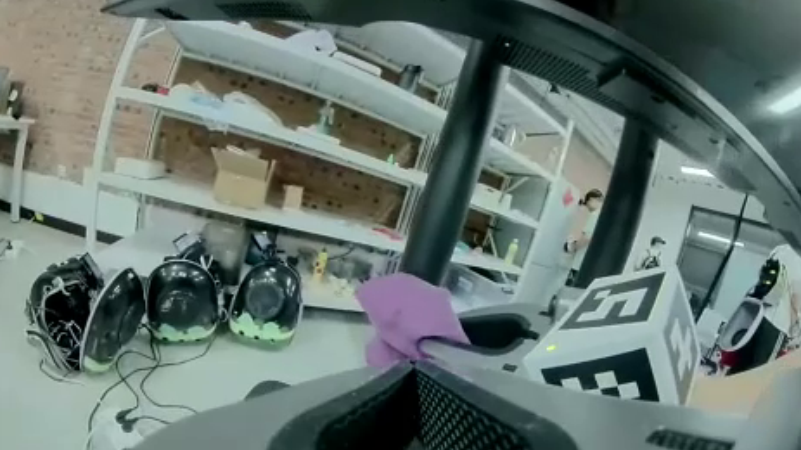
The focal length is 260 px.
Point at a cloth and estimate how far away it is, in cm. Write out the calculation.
Position in the image: (407, 315)
Opposite edges: (372, 324), (452, 305)
Span in pixels = sqrt((452 - 372)^2 + (324 - 305)^2) = 82 px
Real span: about 7.6 cm
Depth = focal length * real span / span in pixels = 260 * 7.6 / 82 = 24.1 cm
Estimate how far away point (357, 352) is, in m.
1.379
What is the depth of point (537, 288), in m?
2.483
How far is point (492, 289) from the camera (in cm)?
195.8
